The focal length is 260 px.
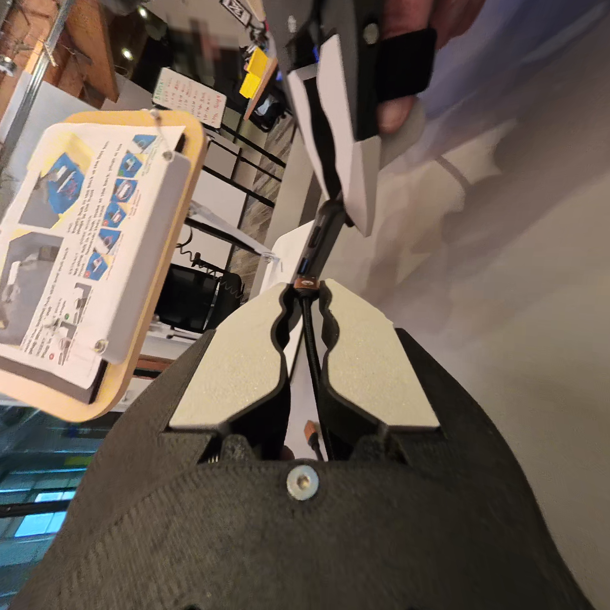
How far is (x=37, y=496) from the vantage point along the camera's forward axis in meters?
3.542

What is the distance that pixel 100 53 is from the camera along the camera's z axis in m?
4.557

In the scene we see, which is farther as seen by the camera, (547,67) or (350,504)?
(547,67)

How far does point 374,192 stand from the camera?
0.153 meters

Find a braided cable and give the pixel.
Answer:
(312, 346)

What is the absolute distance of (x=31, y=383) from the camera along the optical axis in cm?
25.4

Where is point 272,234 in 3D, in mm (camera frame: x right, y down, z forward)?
(-60, -132, 479)

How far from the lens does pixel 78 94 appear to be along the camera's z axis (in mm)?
4826

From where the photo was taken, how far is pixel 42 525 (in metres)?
3.796

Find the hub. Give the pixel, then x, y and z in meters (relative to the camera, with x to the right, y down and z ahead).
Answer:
(318, 242), at (0.009, -0.040, 0.166)

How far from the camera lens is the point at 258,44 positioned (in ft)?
7.156

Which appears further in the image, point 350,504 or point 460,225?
point 460,225

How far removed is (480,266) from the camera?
0.488ft

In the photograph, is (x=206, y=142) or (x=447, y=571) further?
(x=206, y=142)

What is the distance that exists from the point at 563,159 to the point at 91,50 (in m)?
7.393

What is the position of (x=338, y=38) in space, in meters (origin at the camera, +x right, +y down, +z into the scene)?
(0.014, -0.112, 0.108)

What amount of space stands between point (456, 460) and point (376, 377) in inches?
1.02

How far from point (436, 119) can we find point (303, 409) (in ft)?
0.916

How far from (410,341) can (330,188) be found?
134 mm
